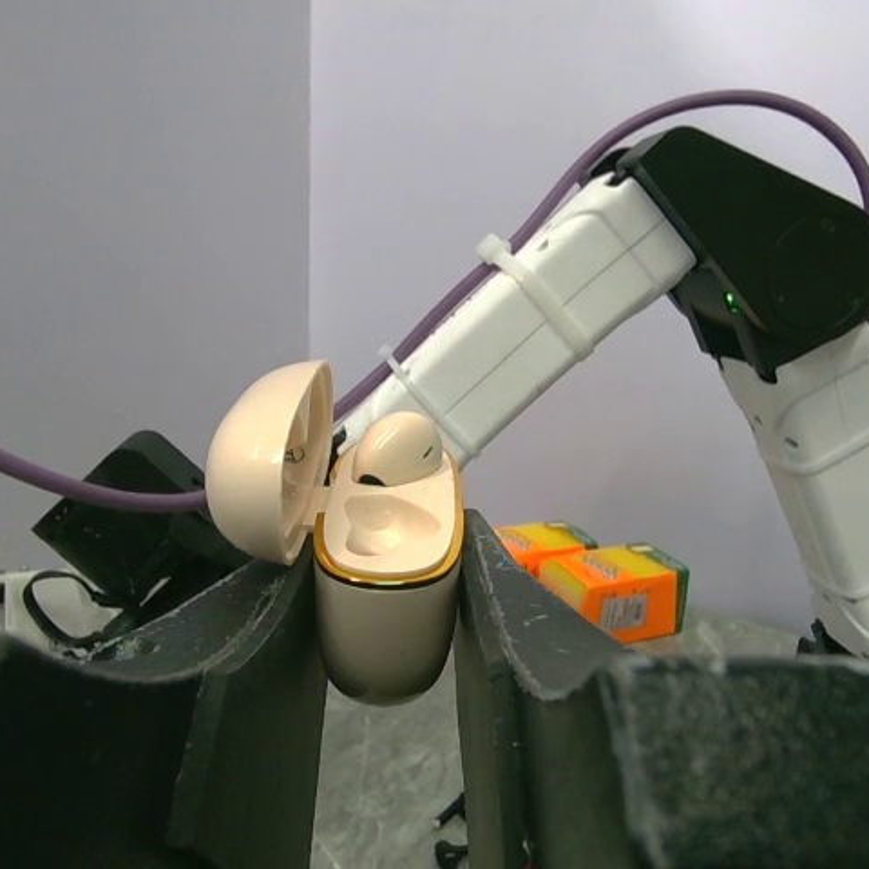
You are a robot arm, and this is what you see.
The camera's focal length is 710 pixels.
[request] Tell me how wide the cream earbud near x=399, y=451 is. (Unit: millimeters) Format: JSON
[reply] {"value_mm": 16}
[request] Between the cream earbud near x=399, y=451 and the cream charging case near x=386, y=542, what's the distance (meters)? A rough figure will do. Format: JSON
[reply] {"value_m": 0.02}
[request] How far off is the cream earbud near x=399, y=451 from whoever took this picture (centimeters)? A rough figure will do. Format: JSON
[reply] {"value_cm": 12}
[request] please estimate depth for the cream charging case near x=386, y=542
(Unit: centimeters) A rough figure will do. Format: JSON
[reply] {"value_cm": 11}
